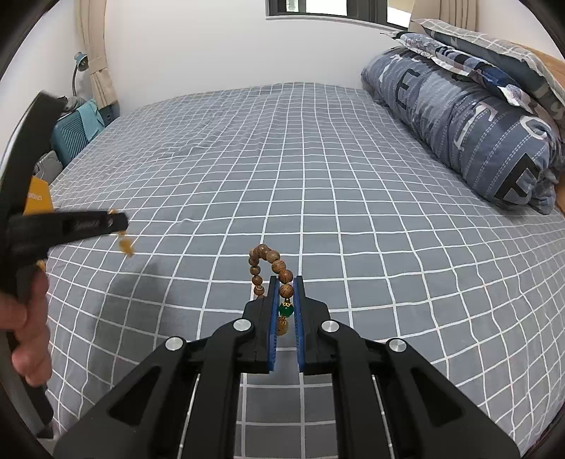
<question>Give me the range from the camera to the green bead. Measure in cm. Roughly is fine. Reply in plain English. (Use "n/a" if it's out of view.)</question>
<answer>The green bead sits about 12cm away.</answer>
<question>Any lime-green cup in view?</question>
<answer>no</answer>
<question>How far is pixel (x=381, y=239) from where the picture was taken? Measure in cm. Roughly is fine. Reply in plain English.</question>
<answer>That's 27cm.</answer>
